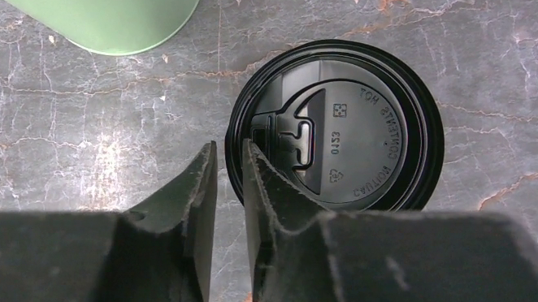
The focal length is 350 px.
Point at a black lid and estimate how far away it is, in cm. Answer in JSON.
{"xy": [336, 110], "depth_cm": 15.9}
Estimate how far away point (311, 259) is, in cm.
3.7
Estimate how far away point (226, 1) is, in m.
0.218
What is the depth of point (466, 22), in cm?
21.4
